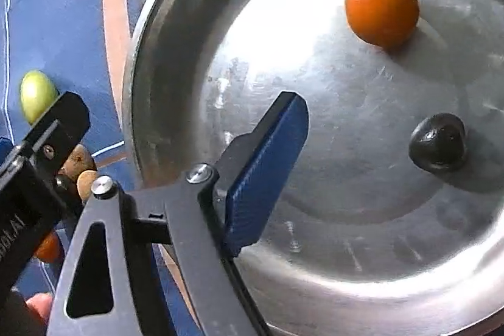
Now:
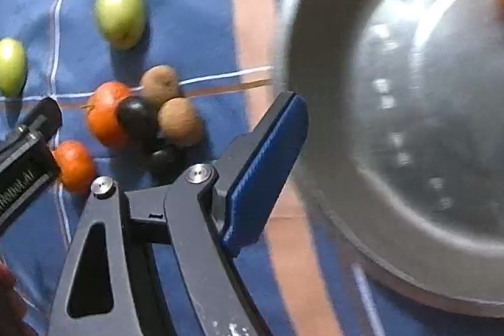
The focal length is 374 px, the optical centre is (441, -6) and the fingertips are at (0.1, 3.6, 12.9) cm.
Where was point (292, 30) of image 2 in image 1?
[131, 102]
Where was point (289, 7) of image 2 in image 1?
[128, 79]
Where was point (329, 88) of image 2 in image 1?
[178, 148]
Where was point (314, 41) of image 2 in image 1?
[154, 108]
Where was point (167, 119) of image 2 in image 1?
[82, 189]
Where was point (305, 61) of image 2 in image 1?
[148, 128]
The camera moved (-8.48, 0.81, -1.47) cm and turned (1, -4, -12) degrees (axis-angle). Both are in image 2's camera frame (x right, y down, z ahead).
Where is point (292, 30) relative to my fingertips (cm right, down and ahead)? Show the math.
Same point in image 1: (131, 102)
Lens distortion: too large to triangulate
Depth by eye ~ 15.8 cm
Right of the camera ~ -6.7 cm
Down from the camera ~ 1.6 cm
From the fingertips = (right, down, depth) - fingertips = (-6.7, 1.6, 15.8) - (0.1, 3.6, 12.9) = (-6.8, -2.0, 2.9) cm
Between the fingers? no
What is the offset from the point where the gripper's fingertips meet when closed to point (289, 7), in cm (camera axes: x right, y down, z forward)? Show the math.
Same point in image 1: (128, 79)
Lens distortion: too large to triangulate
Depth by eye ~ 16.0 cm
Right of the camera ~ -6.9 cm
Down from the camera ~ 0.5 cm
From the fingertips = (right, down, depth) - fingertips = (-6.9, 0.5, 16.0) - (0.1, 3.6, 12.9) = (-7.0, -3.1, 3.1) cm
Between the fingers? no
